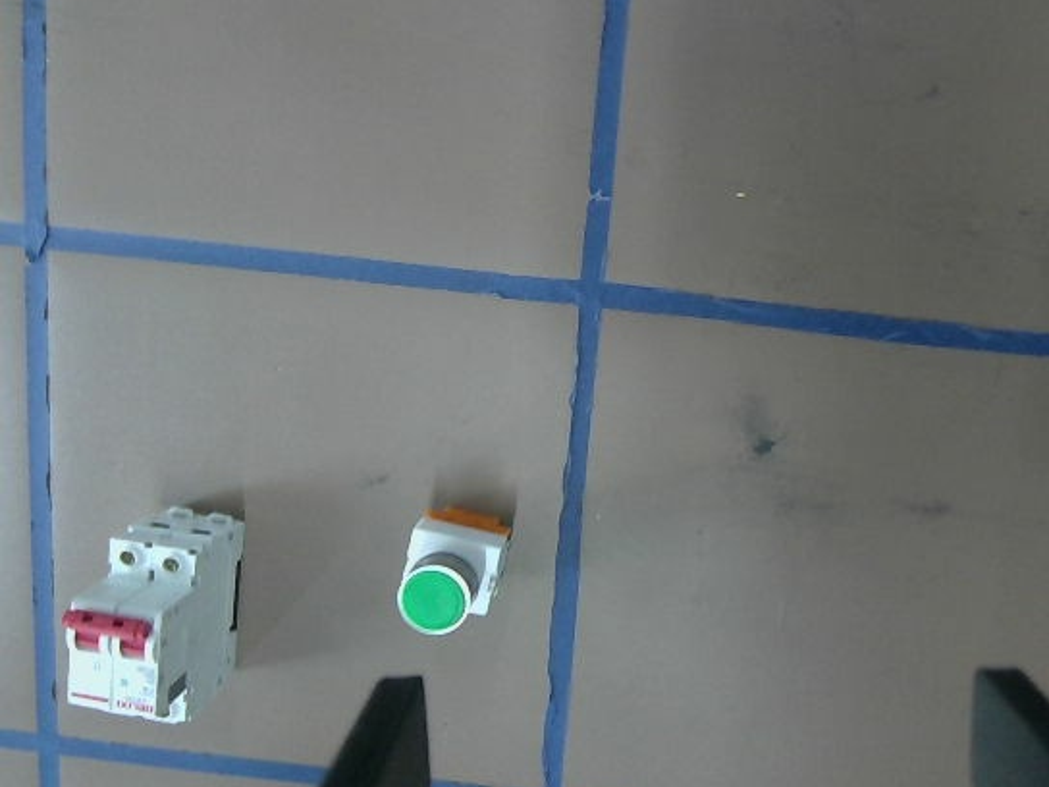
The real width of the white circuit breaker at (x=151, y=629) is roughly 71 mm.
From the look of it, the white circuit breaker at (x=151, y=629) is 340 mm from the camera.
